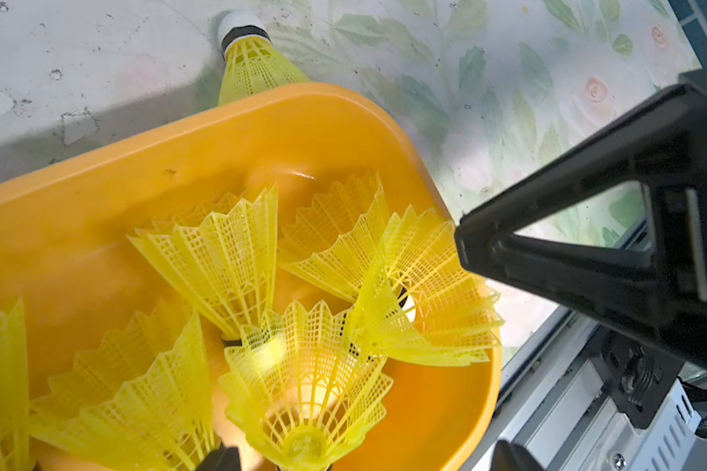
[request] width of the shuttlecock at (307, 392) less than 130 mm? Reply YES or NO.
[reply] YES
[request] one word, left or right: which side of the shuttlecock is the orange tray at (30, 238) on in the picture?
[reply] left
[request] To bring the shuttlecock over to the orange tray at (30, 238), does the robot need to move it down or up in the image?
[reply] up
